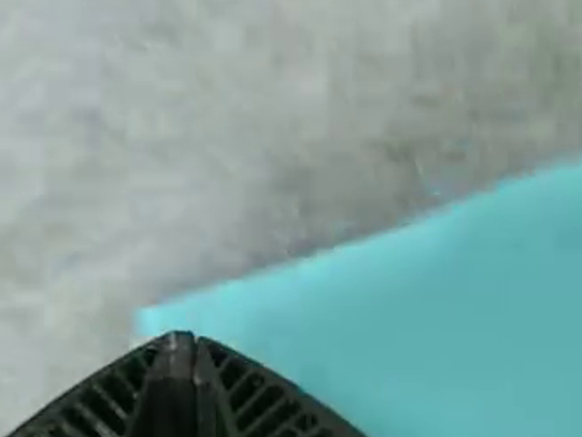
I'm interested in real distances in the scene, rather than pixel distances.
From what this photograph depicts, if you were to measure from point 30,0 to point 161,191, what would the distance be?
52 millimetres

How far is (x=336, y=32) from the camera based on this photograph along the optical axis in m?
0.180

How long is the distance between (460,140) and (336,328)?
0.049 meters

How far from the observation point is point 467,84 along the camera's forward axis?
0.181m

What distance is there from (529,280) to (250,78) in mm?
74

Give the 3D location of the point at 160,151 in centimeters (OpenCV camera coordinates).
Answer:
(-2.8, -1.5, 17.2)

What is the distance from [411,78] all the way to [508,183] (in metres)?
0.031

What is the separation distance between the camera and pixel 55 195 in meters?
0.169

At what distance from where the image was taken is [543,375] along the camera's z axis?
0.567 ft

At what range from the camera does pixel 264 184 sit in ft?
0.569

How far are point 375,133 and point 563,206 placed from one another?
0.042 m

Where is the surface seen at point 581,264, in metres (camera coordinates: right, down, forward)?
(0.061, 0.010, 0.177)

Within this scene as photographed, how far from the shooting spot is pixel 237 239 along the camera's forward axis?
171 mm

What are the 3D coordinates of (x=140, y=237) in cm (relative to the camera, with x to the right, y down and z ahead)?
(-3.2, 0.4, 17.0)

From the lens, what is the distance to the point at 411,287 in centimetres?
17.3

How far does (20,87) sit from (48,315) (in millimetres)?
50

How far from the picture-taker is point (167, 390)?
4.46 inches

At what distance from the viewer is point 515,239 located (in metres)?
0.176
